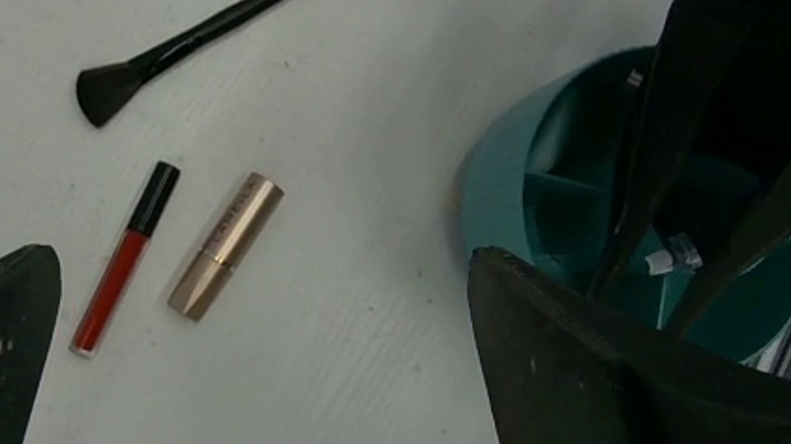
Operator: sideways offset the black brush @ <210, 34> vs gripper
Robot: 3.6 cm left
Operator: How much lateral travel brings the tool tip in line with the gold tube @ <227, 246>?
Robot: 2.5 cm left
Operator: Along the tool's pointing axis, how far past the tip is the black brush @ <210, 34>?
Robot: About 22.6 cm
Operator: Determine the left-right offset of the red pencil @ <122, 257> from the fingertips.
Robot: 7.7 cm left
Operator: How far in front of the end effector tip, along its axis, is the red pencil @ <122, 257>?
Robot: About 12.0 cm
